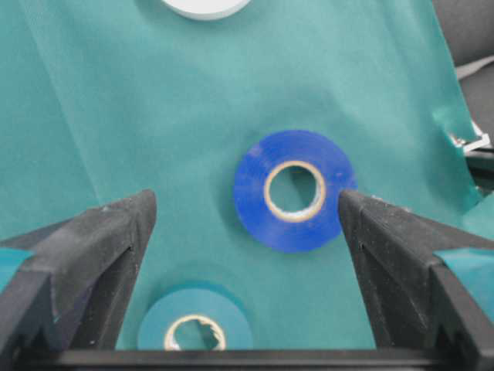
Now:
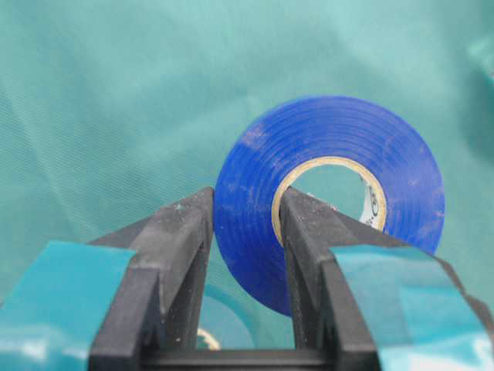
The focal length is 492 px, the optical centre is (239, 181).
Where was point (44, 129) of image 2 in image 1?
[94, 150]
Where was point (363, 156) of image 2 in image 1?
moved
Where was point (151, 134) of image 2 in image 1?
[180, 161]
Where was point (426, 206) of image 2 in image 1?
hidden
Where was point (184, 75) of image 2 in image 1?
[210, 116]
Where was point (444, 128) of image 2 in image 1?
[411, 173]
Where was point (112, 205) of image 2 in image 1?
hidden
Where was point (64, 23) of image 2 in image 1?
[118, 68]
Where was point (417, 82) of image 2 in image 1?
[392, 136]
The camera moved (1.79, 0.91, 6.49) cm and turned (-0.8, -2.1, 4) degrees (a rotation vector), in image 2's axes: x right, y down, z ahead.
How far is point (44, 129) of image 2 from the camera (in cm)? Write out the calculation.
Same point in image 1: (94, 150)
Lens distortion: small
Without the rotation = (94, 150) rotated by (0.8, 2.1, -4) degrees = (111, 153)
Disparity in x = 111 - 44 = 67 px
Pixels from centre = 111 - 239 = -128 px
Depth = (focal length × move right - pixels from centre × move ahead) / disparity = (492 × 1.79 - (-128) × 6.49) / 67 = (880.68 - (-830.72)) / 67 = 1711.4 / 67 = 25.5 cm
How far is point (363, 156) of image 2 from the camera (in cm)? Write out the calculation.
Same point in image 1: it moved, so can't triangulate
Estimated depth ≈ 13.9 cm
